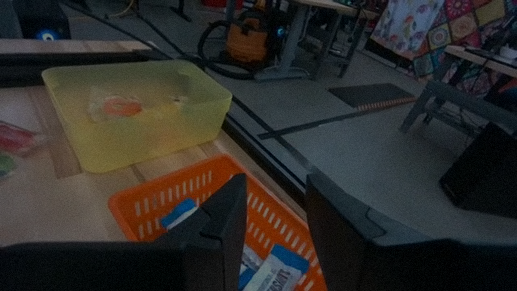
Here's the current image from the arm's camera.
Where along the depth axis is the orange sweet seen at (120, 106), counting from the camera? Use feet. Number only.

1.2

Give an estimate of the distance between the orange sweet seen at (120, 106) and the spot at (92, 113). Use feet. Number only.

0.1

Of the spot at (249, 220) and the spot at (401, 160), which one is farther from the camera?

spot at (401, 160)

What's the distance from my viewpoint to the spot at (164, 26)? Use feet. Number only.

11.5

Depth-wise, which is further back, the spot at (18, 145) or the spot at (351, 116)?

spot at (351, 116)

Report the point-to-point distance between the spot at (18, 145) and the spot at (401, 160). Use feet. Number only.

7.6

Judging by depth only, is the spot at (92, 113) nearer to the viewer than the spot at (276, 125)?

yes

